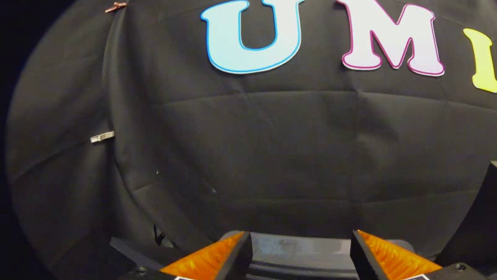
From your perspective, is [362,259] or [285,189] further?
[285,189]

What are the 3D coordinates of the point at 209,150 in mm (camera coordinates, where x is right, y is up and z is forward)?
(-96, -28, 500)

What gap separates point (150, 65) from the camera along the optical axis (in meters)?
0.495

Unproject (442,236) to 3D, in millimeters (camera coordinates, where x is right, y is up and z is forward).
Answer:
(607, -358, 355)

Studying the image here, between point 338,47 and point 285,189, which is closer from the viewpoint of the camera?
point 338,47

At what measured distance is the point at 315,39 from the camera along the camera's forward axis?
361 millimetres

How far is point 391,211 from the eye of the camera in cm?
39.4

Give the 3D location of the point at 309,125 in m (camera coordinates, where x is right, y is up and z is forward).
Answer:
(0.126, 0.037, 0.413)

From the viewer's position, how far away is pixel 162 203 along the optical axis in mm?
618

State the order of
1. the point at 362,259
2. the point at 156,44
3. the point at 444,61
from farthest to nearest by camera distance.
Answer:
1. the point at 156,44
2. the point at 444,61
3. the point at 362,259

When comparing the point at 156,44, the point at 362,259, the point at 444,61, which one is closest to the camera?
the point at 362,259

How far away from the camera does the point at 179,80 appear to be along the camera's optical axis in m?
0.476

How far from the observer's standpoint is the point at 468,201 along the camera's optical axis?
305mm

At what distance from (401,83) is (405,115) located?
0.275 feet

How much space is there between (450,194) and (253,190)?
1.827ft

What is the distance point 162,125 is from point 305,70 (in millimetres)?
393

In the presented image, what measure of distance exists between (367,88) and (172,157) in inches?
20.50

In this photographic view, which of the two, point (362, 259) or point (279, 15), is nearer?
point (362, 259)

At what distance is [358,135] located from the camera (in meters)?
0.385

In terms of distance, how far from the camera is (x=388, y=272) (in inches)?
2.58

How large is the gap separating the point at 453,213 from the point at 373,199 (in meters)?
0.322

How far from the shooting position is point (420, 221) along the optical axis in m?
0.372

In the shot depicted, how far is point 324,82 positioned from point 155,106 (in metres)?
0.435
